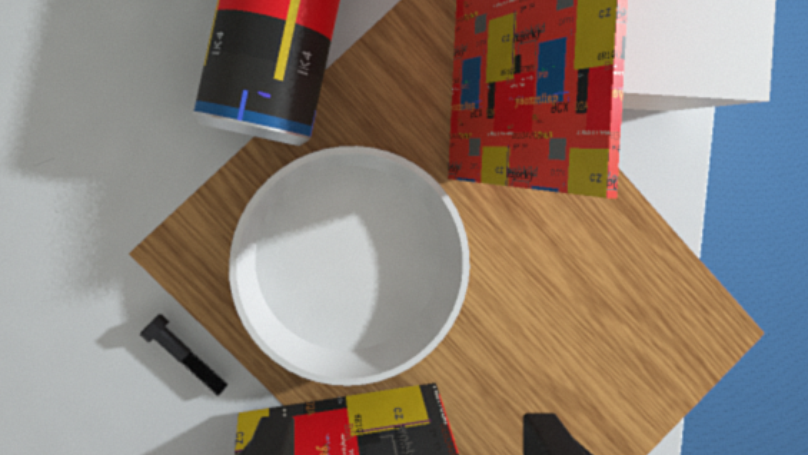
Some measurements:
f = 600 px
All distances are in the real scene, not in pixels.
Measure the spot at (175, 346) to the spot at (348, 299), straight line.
About 8.6 cm.
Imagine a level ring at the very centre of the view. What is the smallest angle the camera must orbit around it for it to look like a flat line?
About 78 degrees.
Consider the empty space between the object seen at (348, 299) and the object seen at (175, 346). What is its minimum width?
About 3.3 cm.
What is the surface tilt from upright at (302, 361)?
About 12 degrees.
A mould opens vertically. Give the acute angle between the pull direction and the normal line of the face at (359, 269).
About 0 degrees.
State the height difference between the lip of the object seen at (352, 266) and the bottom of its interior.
About 2.1 cm.
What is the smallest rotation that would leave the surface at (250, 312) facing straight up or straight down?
About 75 degrees.
